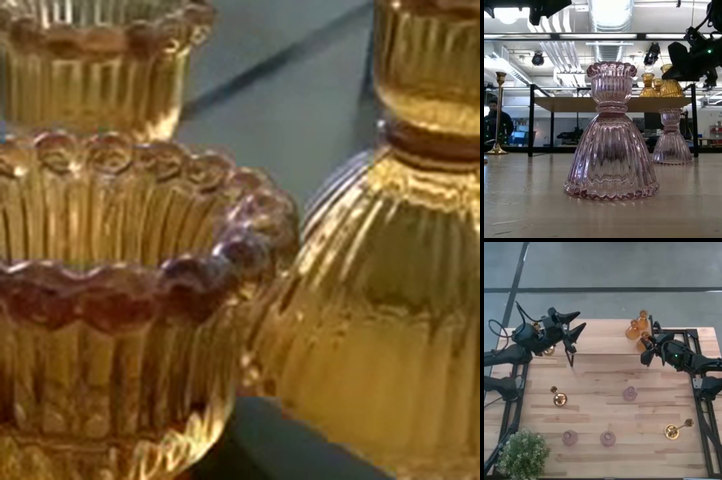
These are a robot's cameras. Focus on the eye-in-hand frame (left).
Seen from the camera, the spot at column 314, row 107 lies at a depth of 2927 millimetres.
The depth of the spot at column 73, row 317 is 71 millimetres.
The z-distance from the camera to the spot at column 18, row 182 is 94 millimetres.
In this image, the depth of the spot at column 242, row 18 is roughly 3585 millimetres.
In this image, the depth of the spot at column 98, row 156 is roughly 97 millimetres.
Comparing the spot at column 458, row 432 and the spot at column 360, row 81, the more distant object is the spot at column 360, row 81.
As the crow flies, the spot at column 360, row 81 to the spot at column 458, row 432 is 3004 millimetres.
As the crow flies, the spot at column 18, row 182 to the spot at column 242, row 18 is 3585 millimetres.
